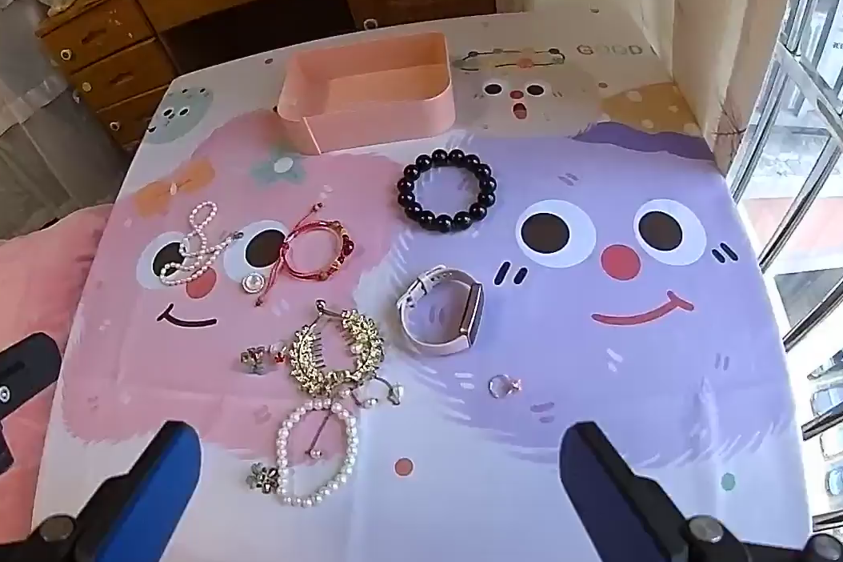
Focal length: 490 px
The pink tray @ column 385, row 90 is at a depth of 51 cm.
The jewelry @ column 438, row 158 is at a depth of 43 cm.
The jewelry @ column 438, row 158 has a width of 9 cm.
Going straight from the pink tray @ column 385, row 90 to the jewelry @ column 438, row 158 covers 14 cm.
